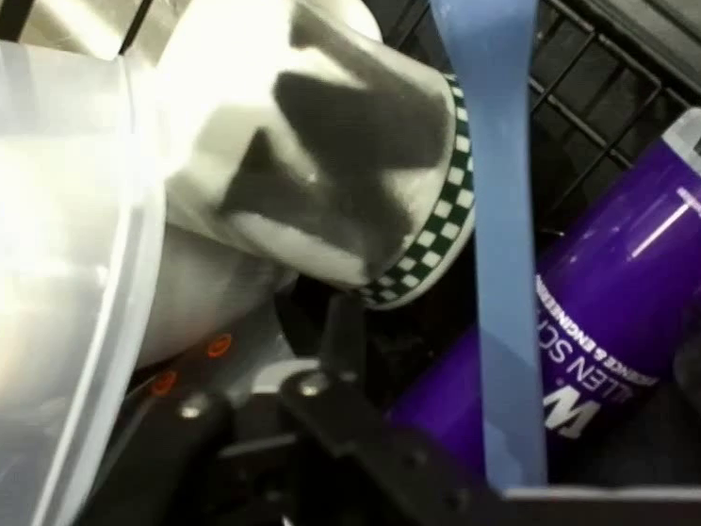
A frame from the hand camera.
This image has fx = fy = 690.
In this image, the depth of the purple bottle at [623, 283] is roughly 17.6 cm.
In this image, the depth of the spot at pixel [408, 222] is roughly 20.5 cm.
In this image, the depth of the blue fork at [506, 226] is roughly 17.3 cm.
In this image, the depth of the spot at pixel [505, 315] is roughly 17.9 cm.
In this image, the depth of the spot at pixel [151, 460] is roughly 9.9 cm.
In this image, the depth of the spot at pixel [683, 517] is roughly 8.8 cm.
